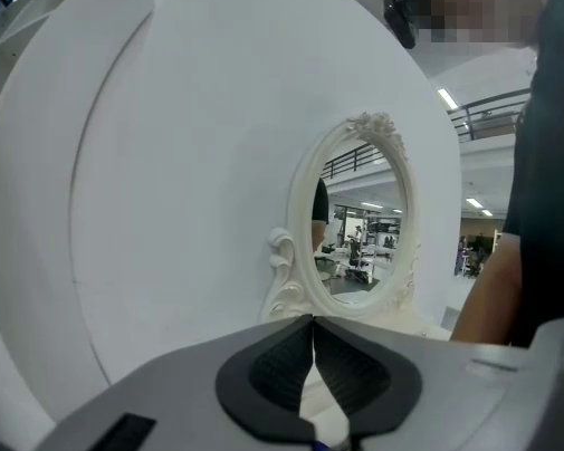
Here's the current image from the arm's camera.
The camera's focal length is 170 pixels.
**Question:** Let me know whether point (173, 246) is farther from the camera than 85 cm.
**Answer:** Nope

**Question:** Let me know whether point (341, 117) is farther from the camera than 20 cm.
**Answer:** Yep

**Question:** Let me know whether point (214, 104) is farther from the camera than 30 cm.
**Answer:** Yep

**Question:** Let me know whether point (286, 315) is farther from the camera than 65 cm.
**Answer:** Nope

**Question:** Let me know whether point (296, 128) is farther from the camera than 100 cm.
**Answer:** Nope

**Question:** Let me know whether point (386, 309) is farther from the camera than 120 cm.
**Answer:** Nope

